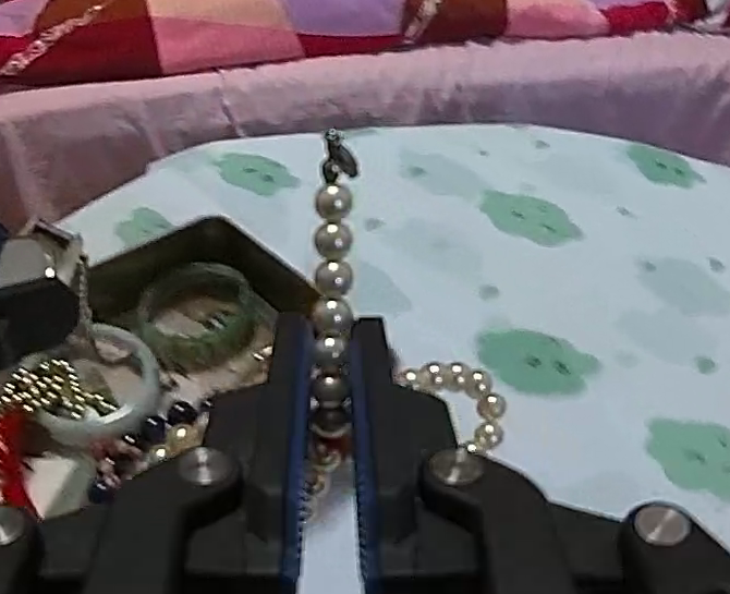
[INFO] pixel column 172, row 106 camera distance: 87.3 cm
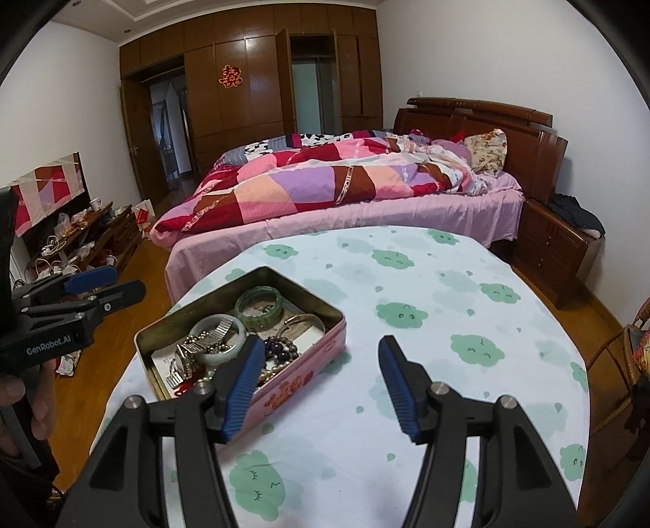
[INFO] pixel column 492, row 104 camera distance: 118.0 cm
